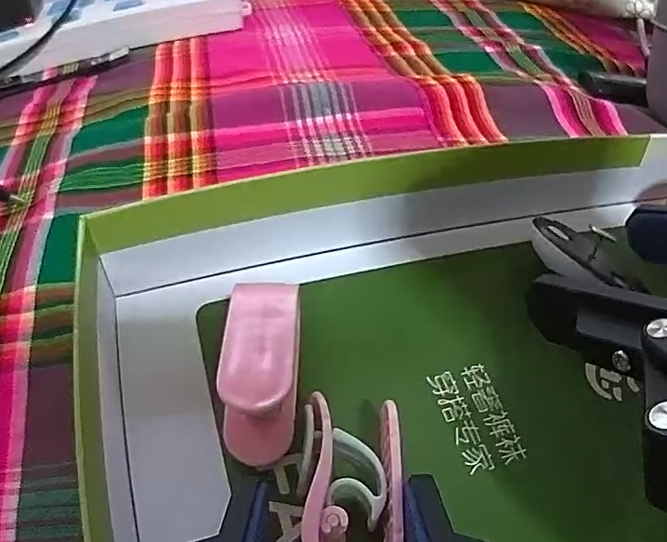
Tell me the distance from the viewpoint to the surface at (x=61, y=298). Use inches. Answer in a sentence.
The camera depth at the surface at (x=61, y=298) is 6.9 in.
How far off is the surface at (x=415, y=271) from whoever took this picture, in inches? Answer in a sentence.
The range from the camera to the surface at (x=415, y=271) is 7.2 in.
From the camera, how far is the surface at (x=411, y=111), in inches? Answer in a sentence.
The camera sees the surface at (x=411, y=111) at a depth of 10.0 in.
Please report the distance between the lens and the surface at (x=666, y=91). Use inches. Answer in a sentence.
The range from the camera to the surface at (x=666, y=91) is 9.9 in.
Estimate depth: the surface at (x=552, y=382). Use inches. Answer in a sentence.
The surface at (x=552, y=382) is at a depth of 6.1 in.
